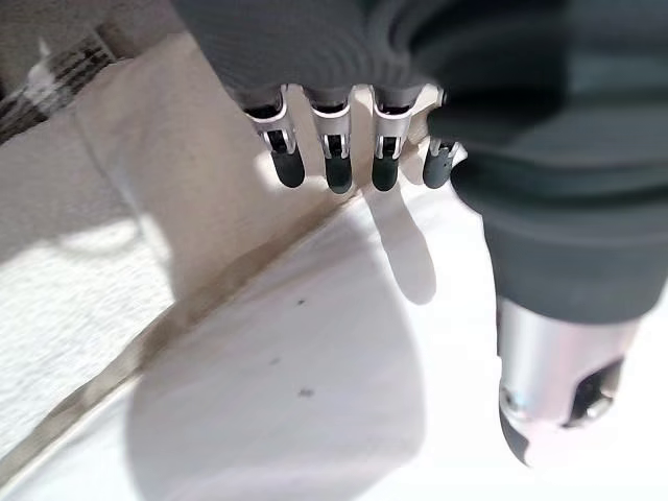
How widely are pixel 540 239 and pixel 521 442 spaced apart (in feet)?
0.28

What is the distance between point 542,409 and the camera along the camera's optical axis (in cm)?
10.2

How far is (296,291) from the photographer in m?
0.23

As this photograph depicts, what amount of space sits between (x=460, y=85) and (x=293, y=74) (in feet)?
0.13

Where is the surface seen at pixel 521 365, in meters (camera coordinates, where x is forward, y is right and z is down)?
(0.099, 0.054, 0.029)

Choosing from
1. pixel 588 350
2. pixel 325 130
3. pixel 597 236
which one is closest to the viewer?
pixel 597 236

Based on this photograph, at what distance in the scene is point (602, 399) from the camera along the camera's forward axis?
95 millimetres

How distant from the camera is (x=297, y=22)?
0.202 ft

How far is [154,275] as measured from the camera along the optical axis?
0.23 meters

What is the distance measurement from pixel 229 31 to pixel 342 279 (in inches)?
6.57

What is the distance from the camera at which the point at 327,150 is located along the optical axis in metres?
0.16

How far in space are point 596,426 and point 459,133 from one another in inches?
4.04

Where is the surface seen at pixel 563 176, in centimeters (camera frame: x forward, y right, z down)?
(5.5, 3.7, -1.5)

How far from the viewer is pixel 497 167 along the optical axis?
0.203 ft

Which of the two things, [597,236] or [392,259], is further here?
[392,259]

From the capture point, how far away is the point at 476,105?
0.06m

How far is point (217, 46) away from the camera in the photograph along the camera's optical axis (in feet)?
0.24

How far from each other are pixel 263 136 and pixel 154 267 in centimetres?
14.4

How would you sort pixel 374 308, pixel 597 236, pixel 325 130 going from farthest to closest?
pixel 374 308
pixel 325 130
pixel 597 236

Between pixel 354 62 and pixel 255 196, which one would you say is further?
pixel 255 196

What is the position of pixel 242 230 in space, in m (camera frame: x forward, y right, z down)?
(0.238, -0.072, -0.029)

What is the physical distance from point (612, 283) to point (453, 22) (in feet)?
0.21

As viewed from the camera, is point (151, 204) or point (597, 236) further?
point (151, 204)
